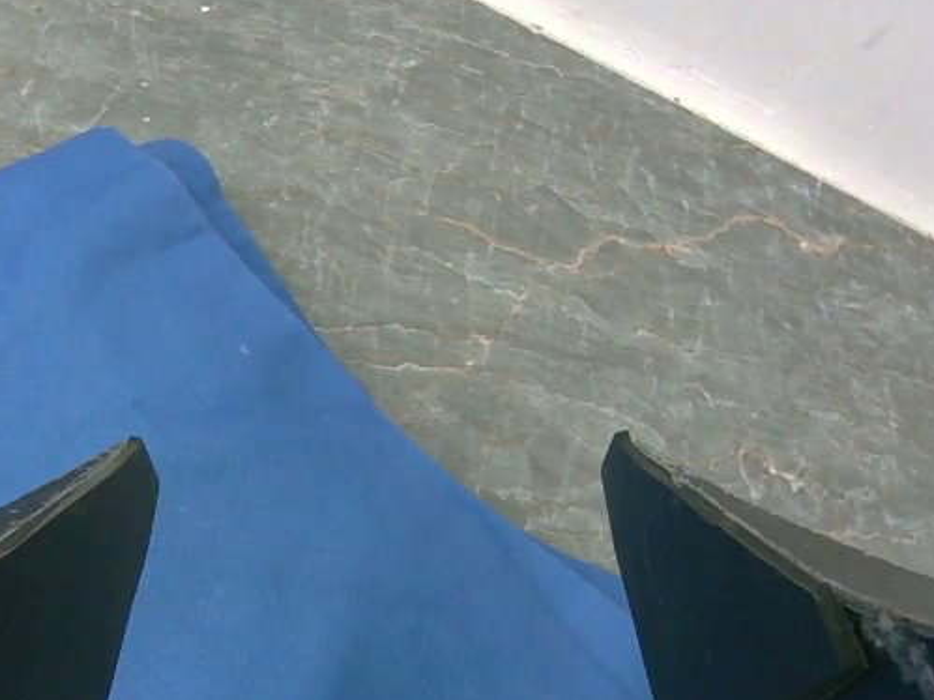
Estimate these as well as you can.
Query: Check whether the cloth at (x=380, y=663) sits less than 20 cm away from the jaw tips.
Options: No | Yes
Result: Yes
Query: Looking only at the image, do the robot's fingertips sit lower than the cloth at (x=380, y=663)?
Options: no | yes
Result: no
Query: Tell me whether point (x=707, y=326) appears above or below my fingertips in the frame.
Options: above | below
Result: above
